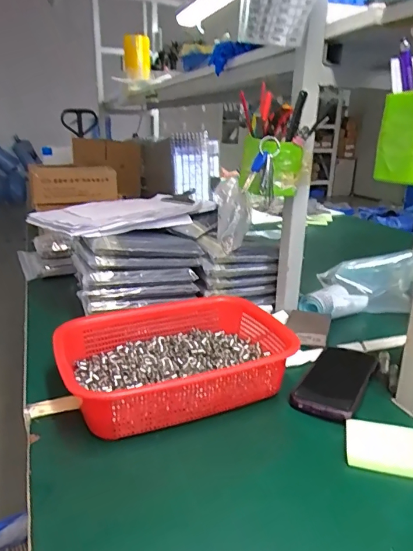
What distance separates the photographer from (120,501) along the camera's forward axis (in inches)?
17.54

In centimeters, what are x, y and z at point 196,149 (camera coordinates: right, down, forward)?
(-4.5, -54.1, 187.6)

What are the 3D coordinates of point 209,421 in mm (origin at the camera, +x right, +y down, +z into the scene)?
(4, 172, 512)

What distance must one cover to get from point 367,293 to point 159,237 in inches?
16.76

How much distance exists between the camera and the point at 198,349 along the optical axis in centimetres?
61.9

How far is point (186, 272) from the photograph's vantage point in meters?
0.75

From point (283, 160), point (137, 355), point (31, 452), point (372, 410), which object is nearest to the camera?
point (31, 452)

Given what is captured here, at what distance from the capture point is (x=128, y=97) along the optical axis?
6.784ft

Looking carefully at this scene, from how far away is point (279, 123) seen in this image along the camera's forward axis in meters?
0.67

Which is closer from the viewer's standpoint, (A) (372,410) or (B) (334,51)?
(A) (372,410)

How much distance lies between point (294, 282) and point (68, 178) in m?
1.02

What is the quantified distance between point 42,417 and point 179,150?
153.2cm

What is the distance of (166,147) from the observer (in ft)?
6.85

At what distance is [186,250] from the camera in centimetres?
77.0

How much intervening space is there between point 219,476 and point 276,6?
0.66m

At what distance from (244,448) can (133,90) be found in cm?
189.5

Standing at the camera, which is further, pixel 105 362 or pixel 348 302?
pixel 348 302

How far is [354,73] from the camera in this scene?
72.9cm

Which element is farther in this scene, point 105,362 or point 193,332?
point 193,332

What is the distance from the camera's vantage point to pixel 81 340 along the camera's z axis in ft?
1.99

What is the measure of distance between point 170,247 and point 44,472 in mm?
420

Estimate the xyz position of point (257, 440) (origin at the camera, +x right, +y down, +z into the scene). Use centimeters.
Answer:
(5.9, 19.2, 50.5)

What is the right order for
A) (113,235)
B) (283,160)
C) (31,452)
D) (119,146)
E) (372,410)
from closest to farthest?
(31,452), (372,410), (283,160), (113,235), (119,146)
